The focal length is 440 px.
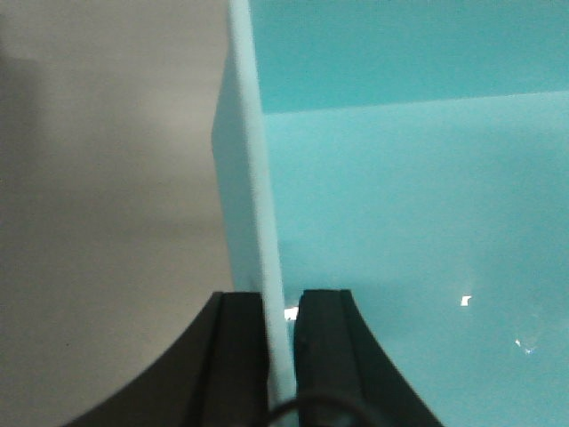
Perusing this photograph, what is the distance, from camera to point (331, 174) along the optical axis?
21.0 cm

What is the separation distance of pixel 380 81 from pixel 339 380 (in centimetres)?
14.8

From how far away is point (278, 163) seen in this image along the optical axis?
0.210 meters

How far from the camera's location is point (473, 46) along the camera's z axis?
0.181 metres

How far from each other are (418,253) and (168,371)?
15.9 centimetres

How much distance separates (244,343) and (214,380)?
0.039ft

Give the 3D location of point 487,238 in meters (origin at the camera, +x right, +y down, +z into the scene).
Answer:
(0.104, 0.022, 0.216)

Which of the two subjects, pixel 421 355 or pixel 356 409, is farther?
pixel 421 355

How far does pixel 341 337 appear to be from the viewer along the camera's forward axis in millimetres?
85

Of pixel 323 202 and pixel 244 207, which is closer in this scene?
pixel 244 207

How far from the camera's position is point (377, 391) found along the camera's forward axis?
7.1cm

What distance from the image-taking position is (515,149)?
0.227m

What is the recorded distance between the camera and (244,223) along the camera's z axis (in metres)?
0.139

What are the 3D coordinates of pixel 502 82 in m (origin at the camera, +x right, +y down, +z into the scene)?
(0.111, -0.055, 0.216)

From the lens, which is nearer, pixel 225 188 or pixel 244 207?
pixel 244 207

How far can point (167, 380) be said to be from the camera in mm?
72

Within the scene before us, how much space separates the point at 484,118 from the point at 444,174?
38 millimetres

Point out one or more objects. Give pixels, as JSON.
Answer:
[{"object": "pale blue bin", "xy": [400, 205]}]
